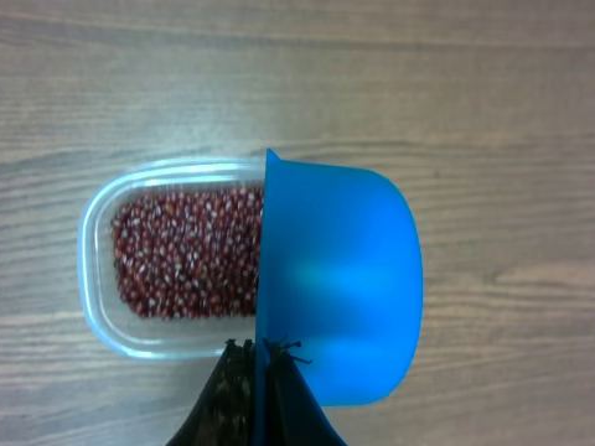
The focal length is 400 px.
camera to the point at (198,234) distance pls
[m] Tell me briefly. The point at (198,234) is at a depth of 0.273 meters.
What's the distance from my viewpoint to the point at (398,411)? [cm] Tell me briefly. The camera sees the point at (398,411) at a depth of 34.8 centimeters.
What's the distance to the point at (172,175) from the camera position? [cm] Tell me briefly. Relative to the camera, the point at (172,175) sits at a depth of 23.8 centimeters.
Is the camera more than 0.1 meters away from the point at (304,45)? Yes.
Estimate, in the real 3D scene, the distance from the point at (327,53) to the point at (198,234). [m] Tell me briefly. distance from the point at (327,53) to the point at (198,234) is roughly 0.187 meters
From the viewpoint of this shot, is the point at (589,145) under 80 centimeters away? Yes.
